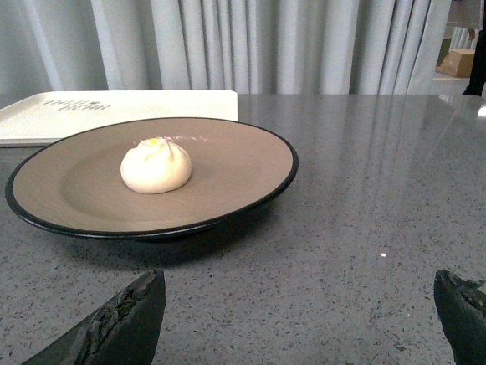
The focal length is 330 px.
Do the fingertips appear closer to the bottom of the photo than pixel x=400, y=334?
No.

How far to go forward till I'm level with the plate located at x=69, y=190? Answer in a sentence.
In the gripper's forward direction, the gap from the tips to the plate located at x=69, y=190 measures 154 mm.

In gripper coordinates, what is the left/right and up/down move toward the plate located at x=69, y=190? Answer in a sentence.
In the gripper's own frame, pointing the fingers straight at the plate located at x=69, y=190 calls for a shift of 162 mm to the left and 50 mm down.

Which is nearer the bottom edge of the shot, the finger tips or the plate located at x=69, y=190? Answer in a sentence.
The finger tips are nearer the bottom of the shot than the plate located at x=69, y=190.

